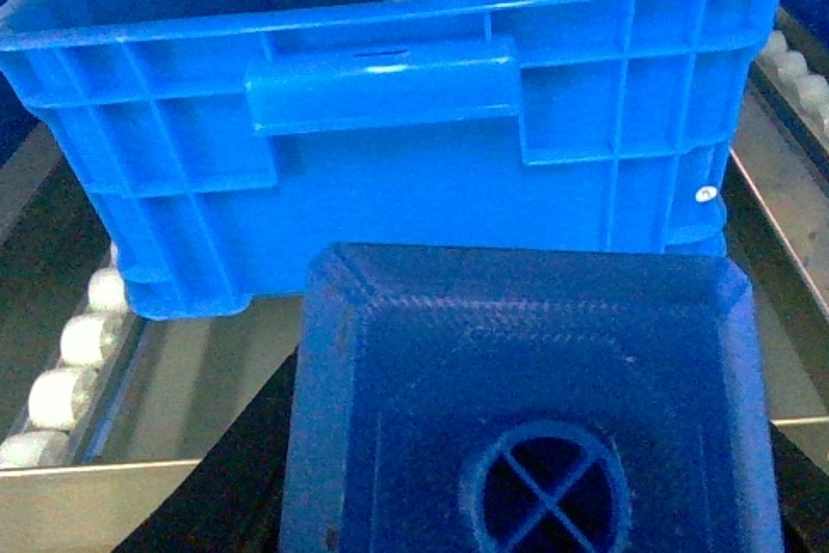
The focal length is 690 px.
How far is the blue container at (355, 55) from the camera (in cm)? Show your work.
Actual span ≈ 29.8 cm
Opposite edges: (20, 98), (776, 2)
Apparent span = √((776 − 20)² + (98 − 2)²) = 762 px
Distance from the camera = focal length × actual span / apparent span = 690 × 29.8 / 762 = 27.0 cm
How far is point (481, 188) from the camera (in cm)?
30.6
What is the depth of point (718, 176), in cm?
31.3
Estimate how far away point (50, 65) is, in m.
0.265
